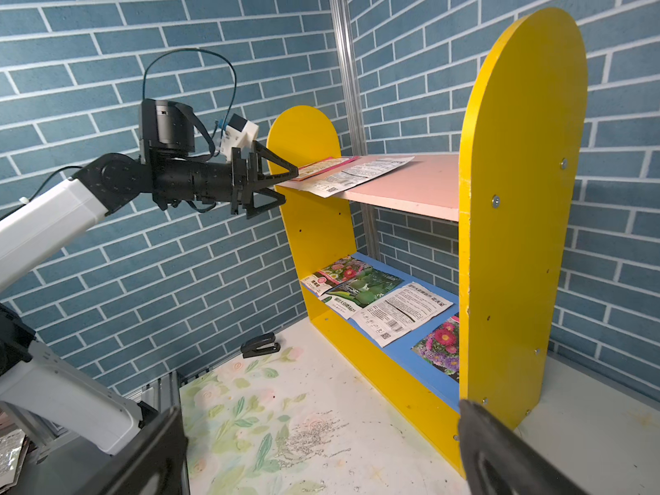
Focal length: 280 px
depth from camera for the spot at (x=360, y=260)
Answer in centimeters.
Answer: approx. 80 cm
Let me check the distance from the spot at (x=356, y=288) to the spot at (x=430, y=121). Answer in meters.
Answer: approx. 0.41 m
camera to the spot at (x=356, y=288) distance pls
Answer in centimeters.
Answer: approx. 67 cm
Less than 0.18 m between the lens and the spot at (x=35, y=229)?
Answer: nope
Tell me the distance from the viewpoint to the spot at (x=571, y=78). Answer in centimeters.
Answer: approx. 30 cm
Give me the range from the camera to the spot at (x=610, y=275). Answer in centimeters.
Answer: approx. 50 cm
